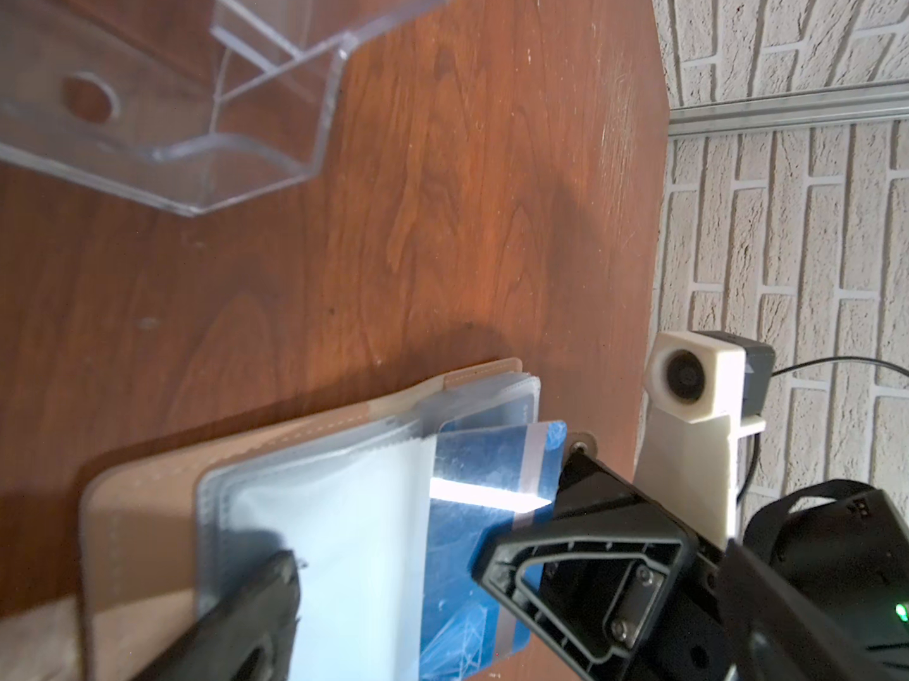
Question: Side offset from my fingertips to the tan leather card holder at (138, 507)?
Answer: left by 7 centimeters

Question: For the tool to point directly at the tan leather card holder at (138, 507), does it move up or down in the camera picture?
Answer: up

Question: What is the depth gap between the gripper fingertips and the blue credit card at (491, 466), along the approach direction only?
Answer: 5 centimeters

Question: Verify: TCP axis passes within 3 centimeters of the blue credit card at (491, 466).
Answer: yes

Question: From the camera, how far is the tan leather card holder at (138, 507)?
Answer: 8 centimeters

